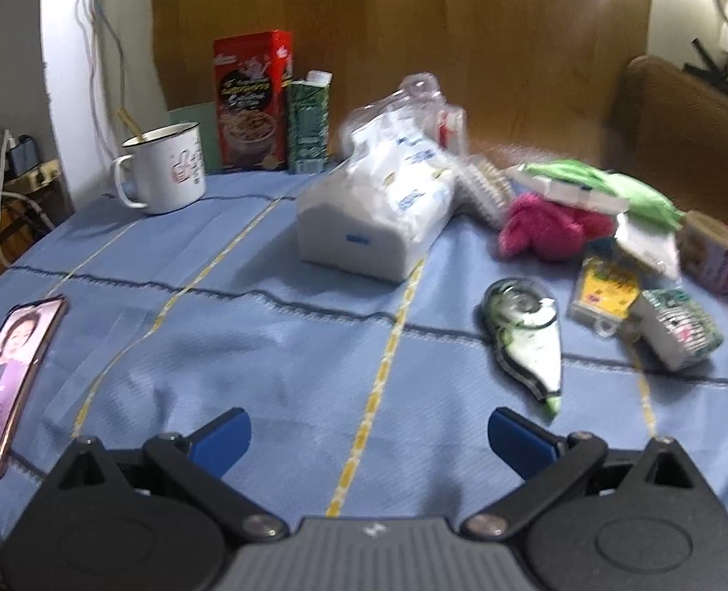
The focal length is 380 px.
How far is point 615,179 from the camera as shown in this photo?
0.903 ft

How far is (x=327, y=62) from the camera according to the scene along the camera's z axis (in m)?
0.48

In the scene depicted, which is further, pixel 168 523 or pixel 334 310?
pixel 334 310

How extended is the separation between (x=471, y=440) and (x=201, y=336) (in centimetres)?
15.8

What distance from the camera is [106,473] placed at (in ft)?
0.21

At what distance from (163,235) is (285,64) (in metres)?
0.27

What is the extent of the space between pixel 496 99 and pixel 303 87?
26.6 cm

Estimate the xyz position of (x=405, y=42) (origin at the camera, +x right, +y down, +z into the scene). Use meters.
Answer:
(0.054, -0.353, 0.442)

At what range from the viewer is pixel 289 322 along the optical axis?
22.2 centimetres

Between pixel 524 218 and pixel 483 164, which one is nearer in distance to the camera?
pixel 524 218

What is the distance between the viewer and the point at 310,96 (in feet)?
1.34

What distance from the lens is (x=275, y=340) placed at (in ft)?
0.69

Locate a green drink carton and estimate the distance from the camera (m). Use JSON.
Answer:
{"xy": [308, 120], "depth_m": 0.423}

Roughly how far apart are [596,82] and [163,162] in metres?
0.57

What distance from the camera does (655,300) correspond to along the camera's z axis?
189mm

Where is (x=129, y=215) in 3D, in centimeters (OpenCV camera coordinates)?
(-26.9, -9.6, 37.0)

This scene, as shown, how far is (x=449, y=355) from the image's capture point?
0.665 ft

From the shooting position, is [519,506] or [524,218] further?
[524,218]
